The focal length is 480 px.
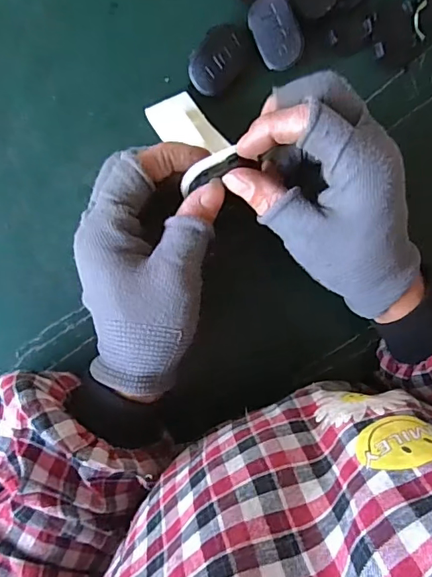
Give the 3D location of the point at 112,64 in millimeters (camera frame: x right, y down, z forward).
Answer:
(-65, -142, 322)

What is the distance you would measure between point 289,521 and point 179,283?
0.411 feet

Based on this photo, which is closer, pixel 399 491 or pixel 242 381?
pixel 399 491

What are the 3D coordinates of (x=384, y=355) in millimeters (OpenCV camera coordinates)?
(117, 46, 321)

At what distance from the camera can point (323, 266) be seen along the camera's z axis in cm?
26.9

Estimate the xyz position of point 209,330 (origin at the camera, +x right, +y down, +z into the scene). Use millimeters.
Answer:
(-6, 52, 580)

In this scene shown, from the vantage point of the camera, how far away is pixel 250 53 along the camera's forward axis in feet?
1.04

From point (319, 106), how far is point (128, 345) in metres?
0.15

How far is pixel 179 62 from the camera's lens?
1.056 ft

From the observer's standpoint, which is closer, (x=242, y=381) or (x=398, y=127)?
(x=398, y=127)

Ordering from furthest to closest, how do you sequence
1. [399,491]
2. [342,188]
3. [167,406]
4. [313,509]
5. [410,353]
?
[167,406], [410,353], [342,188], [313,509], [399,491]

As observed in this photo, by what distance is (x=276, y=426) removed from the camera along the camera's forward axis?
23.5 cm

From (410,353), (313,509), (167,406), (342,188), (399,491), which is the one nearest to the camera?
(399,491)

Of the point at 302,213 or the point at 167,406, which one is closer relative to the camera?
the point at 302,213

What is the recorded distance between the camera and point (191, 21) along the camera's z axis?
319mm

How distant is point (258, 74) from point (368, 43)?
0.258 ft

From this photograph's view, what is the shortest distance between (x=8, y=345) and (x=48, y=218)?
87mm

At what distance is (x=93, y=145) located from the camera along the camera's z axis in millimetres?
323

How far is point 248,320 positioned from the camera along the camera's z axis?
58.9cm

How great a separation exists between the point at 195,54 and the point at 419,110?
6.19 inches

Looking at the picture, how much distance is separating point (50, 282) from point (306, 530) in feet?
0.74

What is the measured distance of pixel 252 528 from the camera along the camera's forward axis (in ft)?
0.59

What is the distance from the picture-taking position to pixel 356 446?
19.6cm
